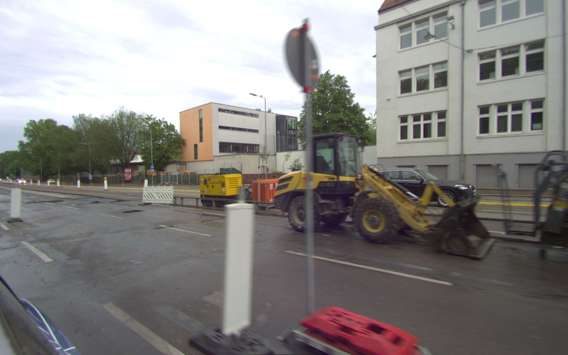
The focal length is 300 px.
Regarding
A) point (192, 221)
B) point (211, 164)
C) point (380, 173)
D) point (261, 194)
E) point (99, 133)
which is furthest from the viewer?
point (99, 133)

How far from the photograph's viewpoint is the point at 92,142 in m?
65.1

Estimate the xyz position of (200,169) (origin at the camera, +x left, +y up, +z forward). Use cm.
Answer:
(1508, 137, 5642)

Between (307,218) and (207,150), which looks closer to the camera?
(307,218)

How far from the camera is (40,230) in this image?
29.2ft

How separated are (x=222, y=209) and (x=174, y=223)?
3663 millimetres

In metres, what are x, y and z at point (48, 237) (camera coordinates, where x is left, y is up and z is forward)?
(6.06, -1.55, 7.74)

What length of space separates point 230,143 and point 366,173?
50.0 meters

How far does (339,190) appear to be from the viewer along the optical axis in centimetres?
764

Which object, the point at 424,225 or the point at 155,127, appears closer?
the point at 424,225

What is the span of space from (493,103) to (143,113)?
70292 millimetres

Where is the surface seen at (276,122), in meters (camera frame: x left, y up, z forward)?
(0.76, 11.45, 64.67)

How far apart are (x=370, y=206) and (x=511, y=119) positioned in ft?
66.1

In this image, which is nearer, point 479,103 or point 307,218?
point 307,218

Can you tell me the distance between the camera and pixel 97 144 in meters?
64.7

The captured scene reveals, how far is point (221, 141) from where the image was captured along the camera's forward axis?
179 ft

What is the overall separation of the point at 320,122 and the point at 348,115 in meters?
5.05

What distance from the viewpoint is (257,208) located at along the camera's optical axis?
1356 cm

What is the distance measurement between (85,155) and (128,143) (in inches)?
684

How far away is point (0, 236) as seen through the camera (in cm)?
793

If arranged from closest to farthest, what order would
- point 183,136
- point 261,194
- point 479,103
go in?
point 261,194
point 479,103
point 183,136

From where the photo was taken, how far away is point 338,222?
29.1 ft

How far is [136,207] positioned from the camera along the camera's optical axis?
15587mm
